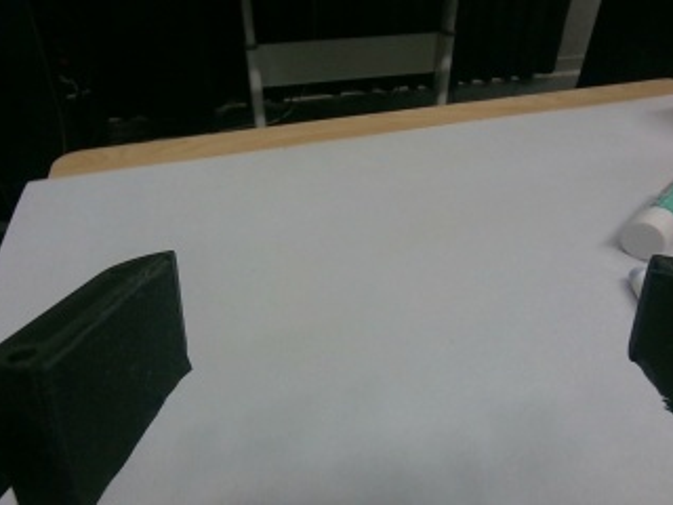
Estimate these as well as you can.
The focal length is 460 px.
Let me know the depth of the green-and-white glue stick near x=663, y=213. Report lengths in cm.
about 27.0 centimetres
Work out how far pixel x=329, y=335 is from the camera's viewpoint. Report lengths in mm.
about 230 millimetres
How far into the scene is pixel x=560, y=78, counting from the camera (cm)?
about 247.1 centimetres
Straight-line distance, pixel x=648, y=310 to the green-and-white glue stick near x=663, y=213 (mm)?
about 240 millimetres
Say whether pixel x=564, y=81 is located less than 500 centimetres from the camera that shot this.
yes
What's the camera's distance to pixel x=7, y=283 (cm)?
about 26.9 centimetres
